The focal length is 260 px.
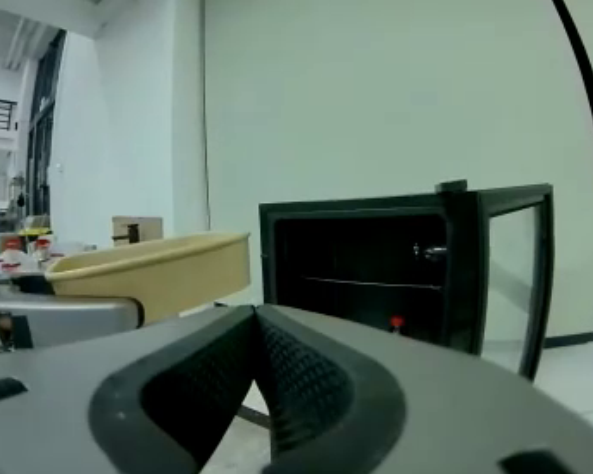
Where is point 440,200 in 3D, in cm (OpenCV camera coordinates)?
(22.8, -5.0, 39.4)

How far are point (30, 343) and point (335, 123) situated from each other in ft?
3.578

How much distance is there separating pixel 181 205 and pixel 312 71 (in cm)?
91.6

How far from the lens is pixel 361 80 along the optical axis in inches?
36.26

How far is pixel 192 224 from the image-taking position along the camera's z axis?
1.307 metres

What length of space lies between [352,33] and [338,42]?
0.069 m

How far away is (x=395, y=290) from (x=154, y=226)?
3.909 ft

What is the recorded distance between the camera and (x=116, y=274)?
5.59 inches

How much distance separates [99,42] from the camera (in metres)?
1.467

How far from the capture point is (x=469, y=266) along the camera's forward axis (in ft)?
1.126

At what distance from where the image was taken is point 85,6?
127.1cm

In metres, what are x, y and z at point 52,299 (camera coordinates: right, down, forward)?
(-0.136, 0.043, 0.112)

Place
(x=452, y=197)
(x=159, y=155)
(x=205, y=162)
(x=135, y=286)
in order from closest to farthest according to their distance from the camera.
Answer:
(x=135, y=286)
(x=452, y=197)
(x=159, y=155)
(x=205, y=162)

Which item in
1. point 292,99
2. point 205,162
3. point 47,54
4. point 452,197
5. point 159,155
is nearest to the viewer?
point 452,197

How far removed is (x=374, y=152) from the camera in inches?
37.79

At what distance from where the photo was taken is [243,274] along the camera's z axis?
21.8 cm

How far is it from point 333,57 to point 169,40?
0.947 meters

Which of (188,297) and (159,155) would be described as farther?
(159,155)

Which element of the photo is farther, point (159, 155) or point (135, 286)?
point (159, 155)

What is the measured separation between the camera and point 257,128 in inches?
45.93

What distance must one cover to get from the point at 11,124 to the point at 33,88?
41.92 inches

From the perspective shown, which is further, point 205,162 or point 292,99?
point 205,162

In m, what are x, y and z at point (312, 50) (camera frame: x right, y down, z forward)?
(0.100, -0.813, 0.976)
